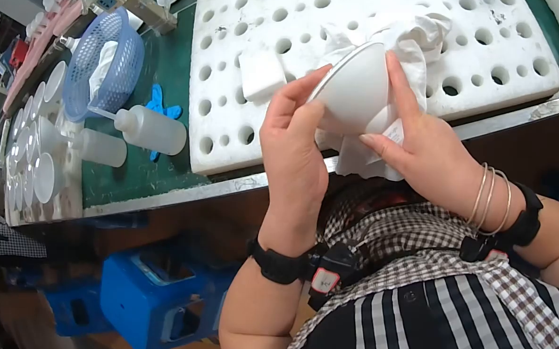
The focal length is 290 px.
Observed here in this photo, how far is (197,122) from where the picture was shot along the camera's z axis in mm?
432

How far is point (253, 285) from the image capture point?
0.960 ft

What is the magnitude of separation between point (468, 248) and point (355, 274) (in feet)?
0.530

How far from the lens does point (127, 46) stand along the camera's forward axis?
0.499m

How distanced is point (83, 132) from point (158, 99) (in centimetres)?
17.3

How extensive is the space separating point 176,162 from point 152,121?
4.11 inches

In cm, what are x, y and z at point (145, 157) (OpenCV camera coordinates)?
(-26.4, -2.5, 52.5)

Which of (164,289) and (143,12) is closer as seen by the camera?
(143,12)

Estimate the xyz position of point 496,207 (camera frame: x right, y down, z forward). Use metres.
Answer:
(0.193, 0.038, 0.208)

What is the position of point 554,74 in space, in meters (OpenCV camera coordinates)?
(0.350, -0.119, 0.227)

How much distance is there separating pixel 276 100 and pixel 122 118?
261 mm

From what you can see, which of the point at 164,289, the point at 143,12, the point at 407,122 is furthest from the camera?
the point at 164,289

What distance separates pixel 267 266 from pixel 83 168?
2.045 ft

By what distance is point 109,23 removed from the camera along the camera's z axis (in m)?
0.578

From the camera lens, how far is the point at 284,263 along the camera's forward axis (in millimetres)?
279

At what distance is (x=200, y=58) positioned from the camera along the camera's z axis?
44.7 cm

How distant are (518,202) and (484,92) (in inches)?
5.90

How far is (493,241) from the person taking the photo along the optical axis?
236 mm

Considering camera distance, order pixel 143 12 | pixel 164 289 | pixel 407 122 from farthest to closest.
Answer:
pixel 164 289 > pixel 143 12 > pixel 407 122

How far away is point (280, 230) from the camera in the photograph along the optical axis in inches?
10.37

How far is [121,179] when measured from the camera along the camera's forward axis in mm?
556

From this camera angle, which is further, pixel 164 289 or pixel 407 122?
pixel 164 289
